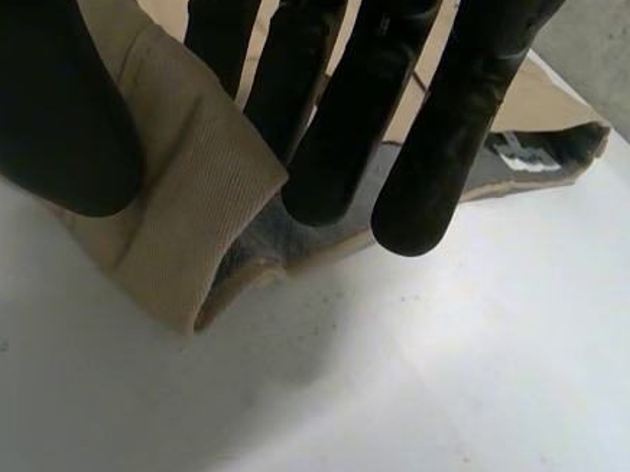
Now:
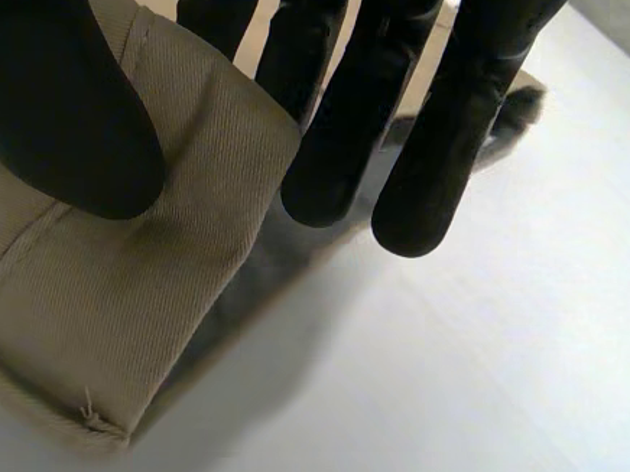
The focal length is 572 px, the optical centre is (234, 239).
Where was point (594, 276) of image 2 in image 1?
out of view
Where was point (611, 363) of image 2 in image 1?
out of view
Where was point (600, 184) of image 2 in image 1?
out of view
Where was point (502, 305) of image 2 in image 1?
out of view
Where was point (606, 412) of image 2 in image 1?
out of view
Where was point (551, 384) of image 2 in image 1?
out of view
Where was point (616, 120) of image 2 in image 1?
out of view
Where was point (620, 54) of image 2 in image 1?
out of view
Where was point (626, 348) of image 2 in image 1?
out of view
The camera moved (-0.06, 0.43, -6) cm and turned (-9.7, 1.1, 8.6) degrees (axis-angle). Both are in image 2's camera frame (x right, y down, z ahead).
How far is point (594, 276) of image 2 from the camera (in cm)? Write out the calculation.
Same point in image 1: out of view, so can't triangulate
Depth ≈ 26.8 cm
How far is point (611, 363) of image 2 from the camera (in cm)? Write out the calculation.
Same point in image 1: out of view, so can't triangulate
Depth ≈ 23.5 cm
